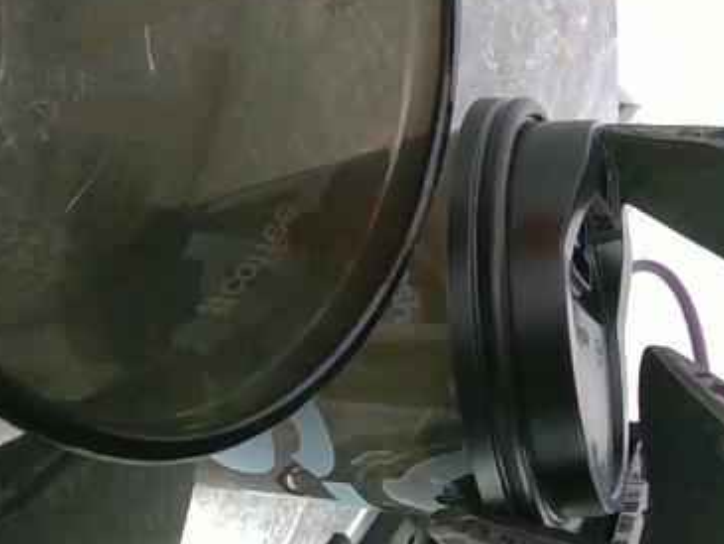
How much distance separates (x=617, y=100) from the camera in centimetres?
52.9

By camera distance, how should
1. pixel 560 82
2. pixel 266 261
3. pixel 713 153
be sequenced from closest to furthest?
pixel 266 261
pixel 713 153
pixel 560 82

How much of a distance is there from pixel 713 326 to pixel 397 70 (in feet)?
1.840

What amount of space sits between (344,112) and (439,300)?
0.034 meters

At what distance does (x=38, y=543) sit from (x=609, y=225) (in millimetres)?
134

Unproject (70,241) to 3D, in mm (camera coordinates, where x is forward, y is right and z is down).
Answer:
(190, -62, -7)

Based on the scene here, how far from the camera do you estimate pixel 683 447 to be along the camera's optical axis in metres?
0.116

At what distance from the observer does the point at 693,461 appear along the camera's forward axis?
112 millimetres

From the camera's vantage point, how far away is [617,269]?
18.3 cm

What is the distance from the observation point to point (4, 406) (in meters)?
0.070

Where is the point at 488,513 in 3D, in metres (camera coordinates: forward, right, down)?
(0.147, 0.022, 0.041)

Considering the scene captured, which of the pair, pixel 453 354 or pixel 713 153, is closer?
pixel 453 354

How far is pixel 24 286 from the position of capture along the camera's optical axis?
182 mm

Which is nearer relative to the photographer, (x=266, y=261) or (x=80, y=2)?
(x=266, y=261)

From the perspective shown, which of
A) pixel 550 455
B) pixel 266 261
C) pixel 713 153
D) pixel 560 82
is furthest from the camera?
pixel 560 82

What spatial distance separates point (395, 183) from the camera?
12.3 cm

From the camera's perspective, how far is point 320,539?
0.984 ft

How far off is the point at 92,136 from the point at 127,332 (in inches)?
3.84

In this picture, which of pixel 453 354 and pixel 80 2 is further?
pixel 80 2

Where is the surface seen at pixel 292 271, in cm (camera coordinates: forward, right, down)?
(11.8, -0.9, 0.0)

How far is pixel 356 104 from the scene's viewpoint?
0.127m

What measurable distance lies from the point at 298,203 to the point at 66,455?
46 mm

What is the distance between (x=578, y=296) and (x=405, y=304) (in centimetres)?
3.6
